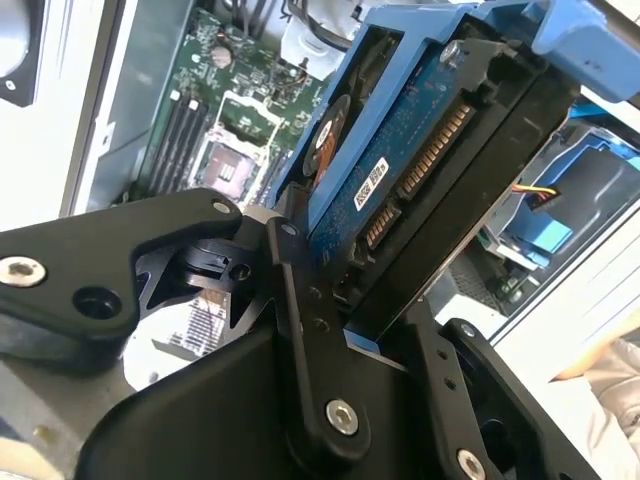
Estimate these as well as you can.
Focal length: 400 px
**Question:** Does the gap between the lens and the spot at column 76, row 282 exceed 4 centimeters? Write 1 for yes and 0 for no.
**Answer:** 1

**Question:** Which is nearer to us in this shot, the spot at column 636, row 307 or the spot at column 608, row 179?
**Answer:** the spot at column 608, row 179

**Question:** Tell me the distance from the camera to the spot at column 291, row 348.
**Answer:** 7.5 centimeters

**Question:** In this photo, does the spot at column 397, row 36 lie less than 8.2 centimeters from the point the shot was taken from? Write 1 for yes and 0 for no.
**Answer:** 0

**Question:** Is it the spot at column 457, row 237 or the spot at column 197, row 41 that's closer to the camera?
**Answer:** the spot at column 457, row 237

